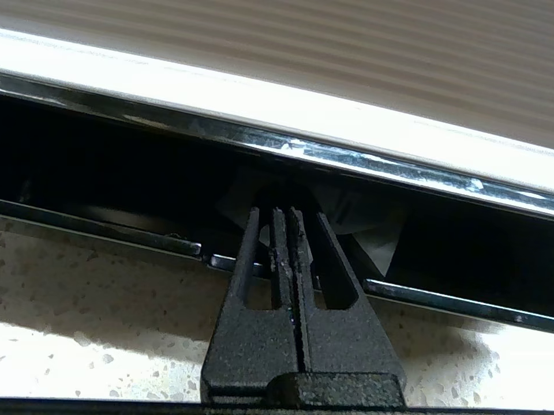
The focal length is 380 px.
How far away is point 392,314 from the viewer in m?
0.15

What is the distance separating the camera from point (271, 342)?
73mm

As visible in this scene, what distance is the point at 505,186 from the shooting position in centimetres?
10.3

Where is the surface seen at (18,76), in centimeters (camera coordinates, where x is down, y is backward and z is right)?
(-3.3, -8.9, -6.4)

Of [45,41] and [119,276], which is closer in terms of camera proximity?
[45,41]

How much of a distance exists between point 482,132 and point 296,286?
0.07 meters

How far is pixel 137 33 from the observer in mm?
99

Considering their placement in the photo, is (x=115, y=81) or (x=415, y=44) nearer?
(x=115, y=81)

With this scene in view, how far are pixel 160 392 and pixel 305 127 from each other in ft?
0.36

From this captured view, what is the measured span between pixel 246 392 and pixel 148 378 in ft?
0.30

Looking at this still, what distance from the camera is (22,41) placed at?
0.09 metres

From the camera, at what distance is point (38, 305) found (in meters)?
0.14

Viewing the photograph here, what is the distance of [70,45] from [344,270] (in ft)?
0.30

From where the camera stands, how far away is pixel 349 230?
0.447 feet

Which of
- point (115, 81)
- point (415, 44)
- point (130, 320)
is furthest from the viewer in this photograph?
point (130, 320)

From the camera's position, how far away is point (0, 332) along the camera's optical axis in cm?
13.4

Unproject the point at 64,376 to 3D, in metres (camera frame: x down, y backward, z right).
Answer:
(0.063, -0.133, -0.079)

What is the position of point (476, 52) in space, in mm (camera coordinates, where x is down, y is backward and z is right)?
(-46, -116, 60)

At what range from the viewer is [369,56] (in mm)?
109

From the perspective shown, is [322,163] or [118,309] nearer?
[322,163]

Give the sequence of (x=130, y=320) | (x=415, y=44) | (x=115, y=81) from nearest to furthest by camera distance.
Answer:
(x=115, y=81) → (x=415, y=44) → (x=130, y=320)

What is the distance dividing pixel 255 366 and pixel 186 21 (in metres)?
0.09
